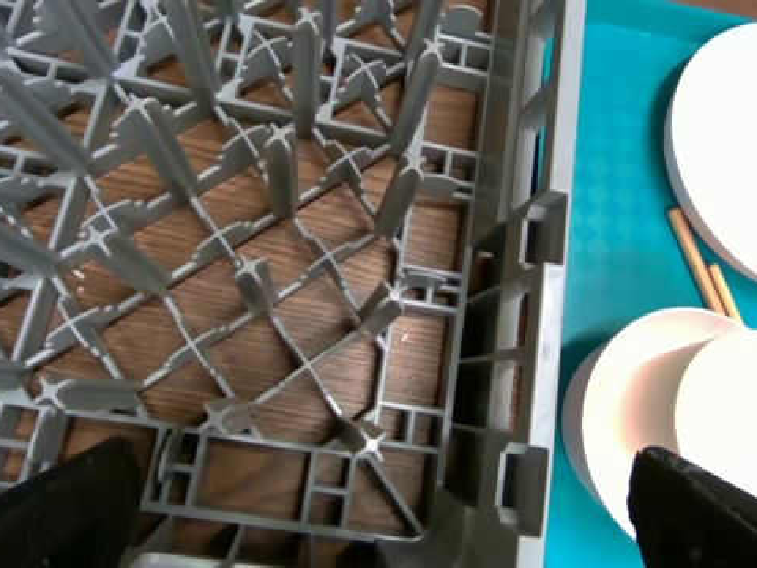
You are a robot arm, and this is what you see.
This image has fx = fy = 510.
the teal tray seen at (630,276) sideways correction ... Right 14.4 cm
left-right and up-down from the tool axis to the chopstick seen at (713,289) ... Right 19.5 cm, down 6.4 cm
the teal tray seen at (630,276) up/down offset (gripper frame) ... Down 5.7 cm
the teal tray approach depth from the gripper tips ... 20.5 cm
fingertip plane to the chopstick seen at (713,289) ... 20.3 cm
